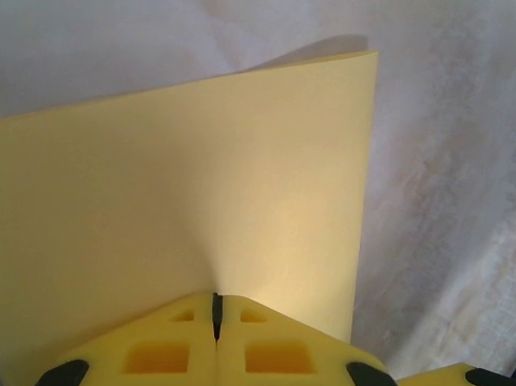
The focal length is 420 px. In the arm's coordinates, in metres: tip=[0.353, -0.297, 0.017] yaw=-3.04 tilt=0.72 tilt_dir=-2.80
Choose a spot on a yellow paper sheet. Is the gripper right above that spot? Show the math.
Yellow paper sheet: at (104, 210)
Where the gripper would land: (211, 312)
Offset right in the image ≈ -0.024 m
Offset up in the image ≈ 0.032 m
Image right, in the arm's axes = (cos(yaw), sin(yaw)) = (cos(-3.04), sin(-3.04)) = (-0.995, -0.101)
Image up, in the arm's axes = (-sin(yaw), cos(yaw)) = (0.101, -0.995)
Move = offset right × image right + offset up × image up = -0.024 × (-0.995, -0.101) + 0.032 × (0.101, -0.995) = (0.027, -0.029) m
Goal = tip + move = (0.353, -0.297) + (0.027, -0.029) = (0.380, -0.326) m
Distance to move = √(0.027² + (-0.029)²) = 0.040 m
Lined up (within 0.02 m)? 0.040 ≥ 0.02, so no
